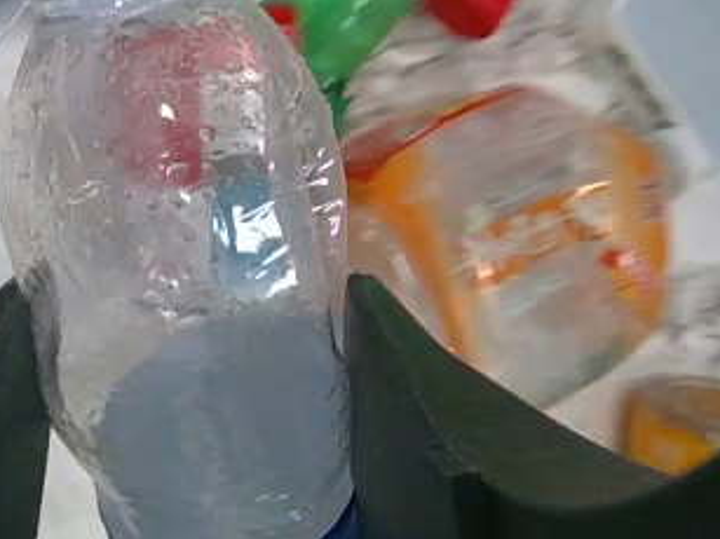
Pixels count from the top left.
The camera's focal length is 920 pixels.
Operator: What's the distance to pixel (132, 139) from the camera position? Answer in cm.
Robot: 11.1 cm
Operator: What distance separates pixel (301, 64) from pixel (291, 80)? Answer in cm.
Robot: 0.7 cm
Operator: Could you estimate how far pixel (291, 80) is from the camera? Answer in cm.
Robot: 12.4 cm
Operator: the camera and pixel (662, 165) more than 20 cm apart?
Robot: yep
Operator: From the camera's point of view, which is nearer: pixel (301, 64) or pixel (678, 322)?
Robot: pixel (301, 64)
Operator: If I drew a straight line from pixel (127, 343) to pixel (662, 165), how long would it be? Answer in cm.
Robot: 37.4 cm
